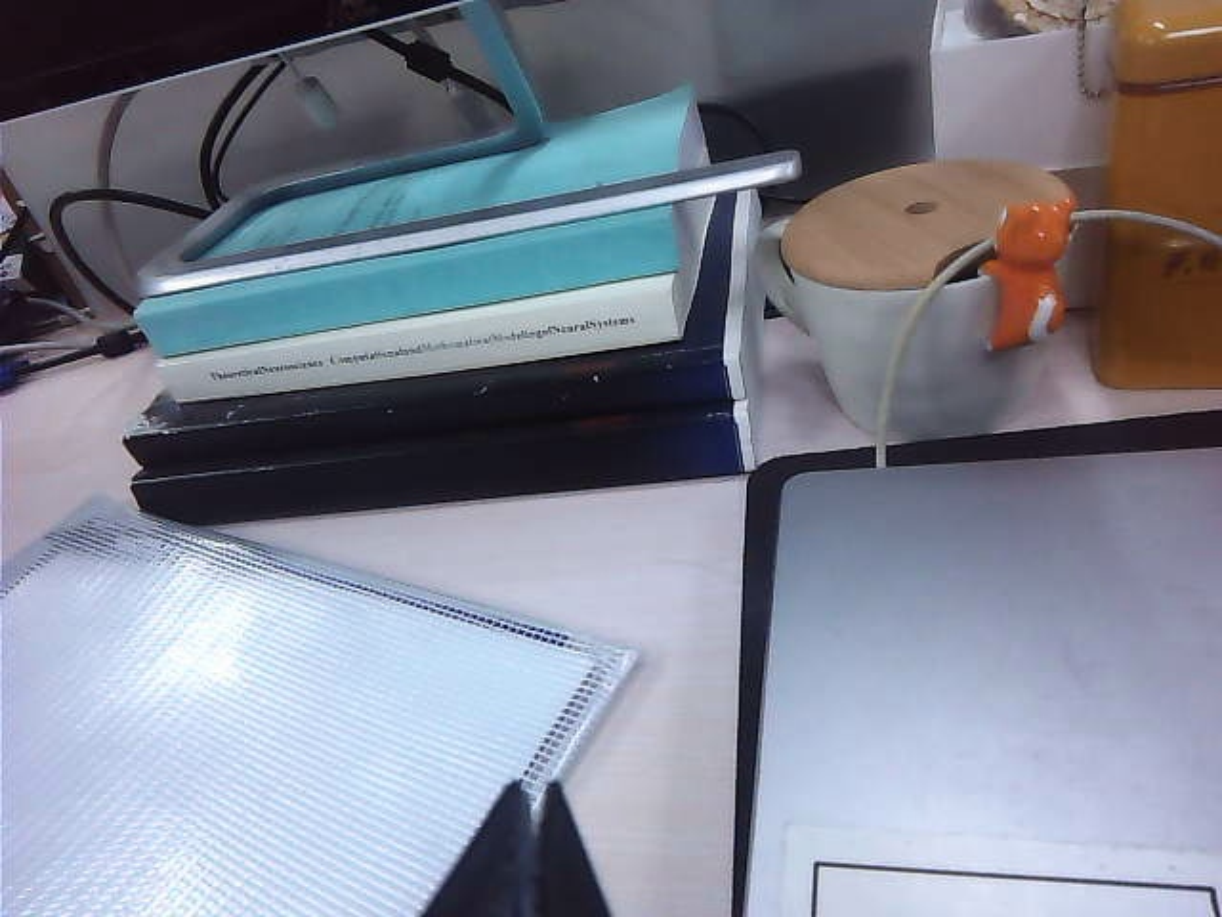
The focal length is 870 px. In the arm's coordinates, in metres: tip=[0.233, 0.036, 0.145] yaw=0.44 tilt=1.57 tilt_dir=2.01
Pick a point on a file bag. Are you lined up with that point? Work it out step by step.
File bag: pixel (268, 726)
Spot straight below the gripper: below the image
Error right in the image ≈ -0.146 m
Error up in the image ≈ 0.139 m
Image right, in the arm's axes = (cos(yaw), sin(yaw)) = (cos(0.44), sin(0.44)) = (0.905, 0.426)
Image up, in the arm's axes = (-sin(yaw), cos(yaw)) = (-0.426, 0.905)
Move = error right × image right + error up × image up = -0.146 × (0.905, 0.426) + 0.139 × (-0.426, 0.905) = (-0.191, 0.064) m
Goal = tip + move = (0.233, 0.036) + (-0.191, 0.064) = (0.042, 0.100) m
Length of the move = √((-0.191)² + 0.064²) = 0.201 m
Lined up (within 0.02 m)? 0.201 ≥ 0.02, so no
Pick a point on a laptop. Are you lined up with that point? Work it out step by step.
Laptop: pixel (993, 652)
Spot straight below the gripper: below the image
Error right in the image ≈ 0.080 m
Error up in the image ≈ 0.103 m
Image right, in the arm's axes = (cos(yaw), sin(yaw)) = (cos(0.44), sin(0.44)) = (0.905, 0.426)
Image up, in the arm's axes = (-sin(yaw), cos(yaw)) = (-0.426, 0.905)
Move = error right × image right + error up × image up = 0.080 × (0.905, 0.426) + 0.103 × (-0.426, 0.905) = (0.029, 0.127) m
Goal = tip + move = (0.233, 0.036) + (0.029, 0.127) = (0.262, 0.163) m
Length of the move = √(0.029² + 0.127²) = 0.130 m
Lined up (within 0.02 m)? 0.130 ≥ 0.02, so no
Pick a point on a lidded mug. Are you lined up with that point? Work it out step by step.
Lidded mug: pixel (917, 297)
Spot straight below the gripper: below the image
Error right in the image ≈ 0.096 m
Error up in the image ≈ 0.221 m
Image right, in the arm's axes = (cos(yaw), sin(yaw)) = (cos(0.44), sin(0.44)) = (0.905, 0.426)
Image up, in the arm's axes = (-sin(yaw), cos(yaw)) = (-0.426, 0.905)
Move = error right × image right + error up × image up = 0.096 × (0.905, 0.426) + 0.221 × (-0.426, 0.905) = (-0.007, 0.241) m
Goal = tip + move = (0.233, 0.036) + (-0.007, 0.241) = (0.226, 0.277) m
Length of the move = √((-0.007)² + 0.241²) = 0.241 m
Lined up (within 0.02 m)? 0.241 ≥ 0.02, so no
